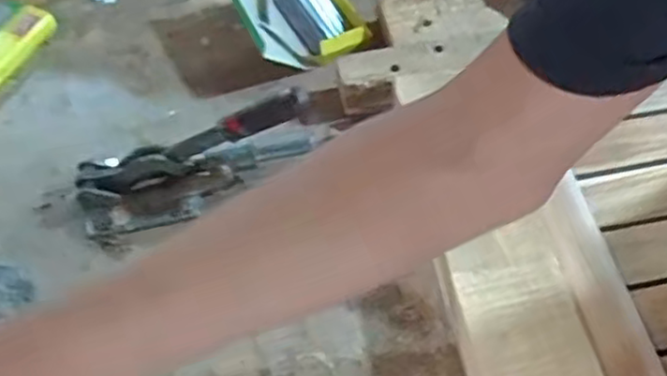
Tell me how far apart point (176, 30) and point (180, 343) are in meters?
0.447

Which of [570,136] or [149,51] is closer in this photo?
[570,136]

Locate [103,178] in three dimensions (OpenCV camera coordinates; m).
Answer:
(-0.181, -0.008, 0.569)

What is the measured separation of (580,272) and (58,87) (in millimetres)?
484

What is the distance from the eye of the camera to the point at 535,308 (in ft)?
1.512

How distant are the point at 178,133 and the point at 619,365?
422mm

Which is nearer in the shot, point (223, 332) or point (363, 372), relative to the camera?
point (223, 332)

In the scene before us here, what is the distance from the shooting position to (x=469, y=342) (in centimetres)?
45.4

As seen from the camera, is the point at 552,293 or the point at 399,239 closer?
the point at 399,239

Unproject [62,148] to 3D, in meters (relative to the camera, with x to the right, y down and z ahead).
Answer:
(-0.234, -0.034, 0.626)

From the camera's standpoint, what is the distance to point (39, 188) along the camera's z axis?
24.08 inches

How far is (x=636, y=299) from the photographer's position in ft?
1.578

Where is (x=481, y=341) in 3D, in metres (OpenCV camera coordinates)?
(0.099, 0.102, 0.450)

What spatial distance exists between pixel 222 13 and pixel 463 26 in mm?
247

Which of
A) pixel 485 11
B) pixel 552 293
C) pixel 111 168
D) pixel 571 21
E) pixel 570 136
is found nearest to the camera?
pixel 571 21

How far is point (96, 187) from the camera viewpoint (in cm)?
57.0

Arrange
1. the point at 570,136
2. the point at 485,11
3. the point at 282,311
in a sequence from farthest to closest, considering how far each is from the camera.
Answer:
1. the point at 485,11
2. the point at 282,311
3. the point at 570,136

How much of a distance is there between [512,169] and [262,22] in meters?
0.423

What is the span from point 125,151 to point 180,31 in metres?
0.149

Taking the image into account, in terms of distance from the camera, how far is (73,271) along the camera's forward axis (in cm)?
56.0

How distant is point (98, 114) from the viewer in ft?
2.106

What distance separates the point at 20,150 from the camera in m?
0.627

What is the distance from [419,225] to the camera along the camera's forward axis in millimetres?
326
